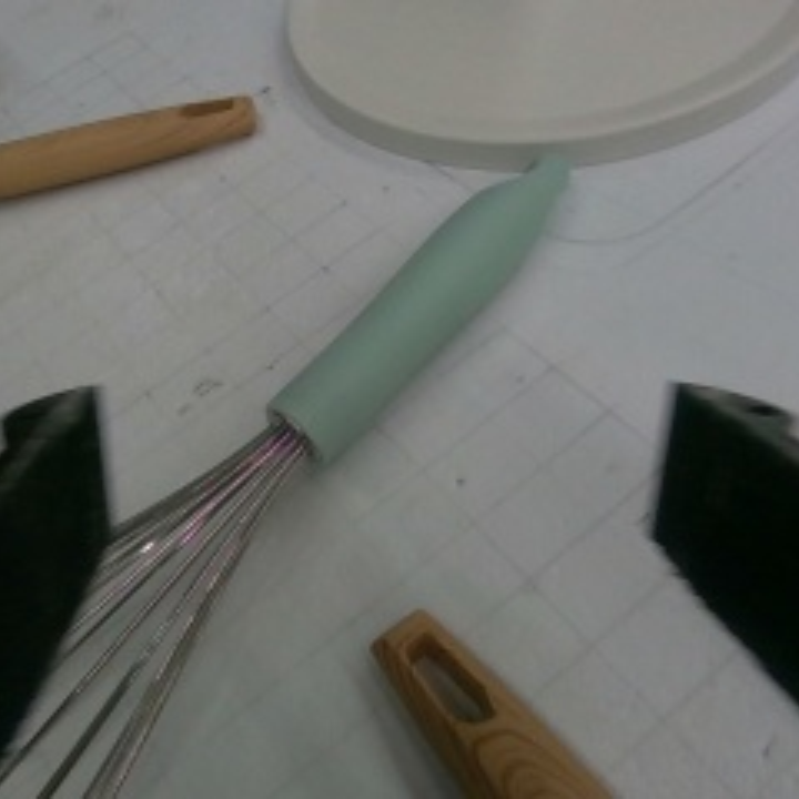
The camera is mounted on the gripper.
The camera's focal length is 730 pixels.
**Question:** Given a maximum jaw aperture of 0.51in, is the mint-green handle near <461, 267> narrow enough to be grasped between the jaws? Return a boolean.
**Answer:** false

**Question:** To reach the mint-green handle near <461, 267> in this image, which way should the whisk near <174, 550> go vertically?
**Answer:** up

**Question:** When the wooden handle near <78, 154> is moved to the whisk, is the motion up or down in the image?
**Answer:** down

**Question:** Left or right: which way does the mint-green handle near <461, 267> travel to reach the whisk in this shot?
**Answer:** left

**Question:** Toward which side of the frame must the mint-green handle near <461, 267> be moved to get to the wooden handle near <78, 154>? Say left or right.
**Answer:** left

**Question:** Suppose the wooden handle near <78, 154> doesn't move. Would the whisk have to travel farther from the camera or closer to the camera to reach it?
**Answer:** farther

